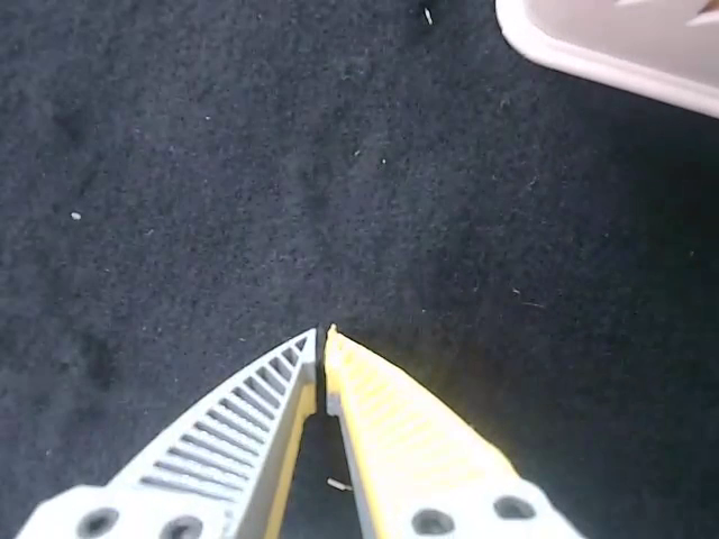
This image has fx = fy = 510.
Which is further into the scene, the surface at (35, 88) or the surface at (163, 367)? the surface at (35, 88)
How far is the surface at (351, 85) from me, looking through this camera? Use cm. 15.4 cm
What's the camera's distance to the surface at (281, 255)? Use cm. 14.1 cm
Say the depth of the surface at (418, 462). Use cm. 8.7 cm
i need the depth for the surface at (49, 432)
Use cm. 14.0 cm
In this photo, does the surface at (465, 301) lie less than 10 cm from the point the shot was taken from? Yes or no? no
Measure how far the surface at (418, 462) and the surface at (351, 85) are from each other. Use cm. 11.0 cm
